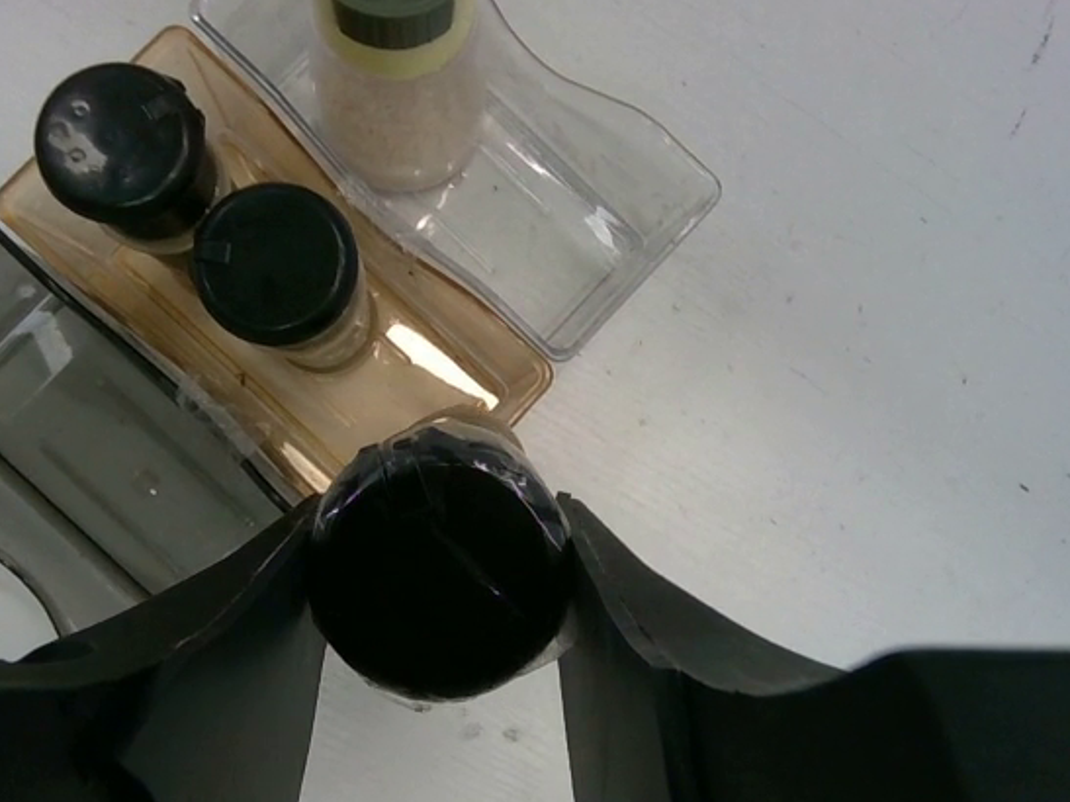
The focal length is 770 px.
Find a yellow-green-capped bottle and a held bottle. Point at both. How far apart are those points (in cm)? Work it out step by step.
Yellow-green-capped bottle: at (384, 30), depth ≈ 19.7 cm
Held bottle: at (435, 605), depth ≈ 12.1 cm
Gap across the image ≈ 13.2 cm
Depth gap = 19.7 − 12.1 = 7.6 cm
Distance = √(gap across the image² + depth gap²) = √(13.2² + 7.6²) = 15.2 cm
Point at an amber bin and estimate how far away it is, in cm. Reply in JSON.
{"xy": [441, 360], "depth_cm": 29.9}
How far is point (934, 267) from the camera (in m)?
0.318
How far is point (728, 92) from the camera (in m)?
0.314
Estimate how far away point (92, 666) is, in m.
0.069
